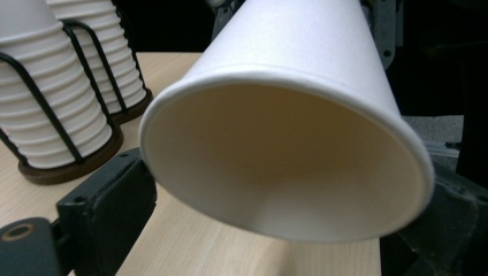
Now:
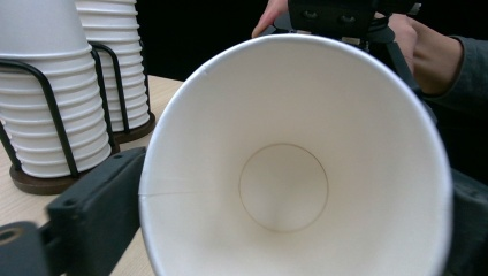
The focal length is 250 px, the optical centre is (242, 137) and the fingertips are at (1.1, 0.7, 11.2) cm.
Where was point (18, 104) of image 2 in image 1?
[2, 96]
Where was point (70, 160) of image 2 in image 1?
[71, 147]
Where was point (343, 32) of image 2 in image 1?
out of view
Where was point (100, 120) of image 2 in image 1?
[92, 101]
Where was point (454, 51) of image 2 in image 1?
out of view
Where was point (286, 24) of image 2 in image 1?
out of view
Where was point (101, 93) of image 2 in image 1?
[87, 74]
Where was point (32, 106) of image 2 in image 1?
[15, 96]
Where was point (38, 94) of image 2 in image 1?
[17, 83]
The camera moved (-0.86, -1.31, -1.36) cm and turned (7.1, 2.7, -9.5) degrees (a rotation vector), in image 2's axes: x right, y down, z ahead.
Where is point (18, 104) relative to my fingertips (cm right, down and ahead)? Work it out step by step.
Same point in image 1: (2, 96)
Lens distortion: small
With the camera's turn undone = (2, 96) rotated by (-7.1, -2.7, 9.5) degrees = (-8, 85)
Shift in x = -8 - 18 = -26 px
Pixels from centre = -8 - 242 = -250 px
Depth = (focal length * move right - pixels from centre * move ahead) / shift = (250 * (-0.86) - (-250) * (-1.36)) / (-26) = (-215 - 340) / (-26) = -555 / (-26) = 21.3 cm
Right of the camera ≈ -19.3 cm
Down from the camera ≈ -2.9 cm
From the fingertips = (right, down, depth) - fingertips = (-19.3, -2.9, 21.3) - (1.1, 0.7, 11.2) = (-20.4, -3.6, 10.1) cm
If I closed now, would that point be between the fingertips? no
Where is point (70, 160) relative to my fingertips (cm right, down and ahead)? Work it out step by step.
Same point in image 1: (71, 147)
Lens distortion: small
With the camera's turn undone = (71, 147) rotated by (-7.1, -2.7, 9.5) degrees = (50, 148)
Shift in x = 50 - 70 = -20 px
Pixels from centre = 50 - 242 = -192 px
Depth = (focal length * move right - pixels from centre * move ahead) / shift = (250 * (-0.86) - (-192) * (-1.36)) / (-20) = (-215 - 261.12) / (-20) = -476.12 / (-20) = 23.8 cm
Right of the camera ≈ -16.6 cm
Down from the camera ≈ 2.2 cm
From the fingertips = (right, down, depth) - fingertips = (-16.6, 2.2, 23.8) - (1.1, 0.7, 11.2) = (-17.7, 1.5, 12.6) cm
If I closed now, would that point be between the fingertips? no
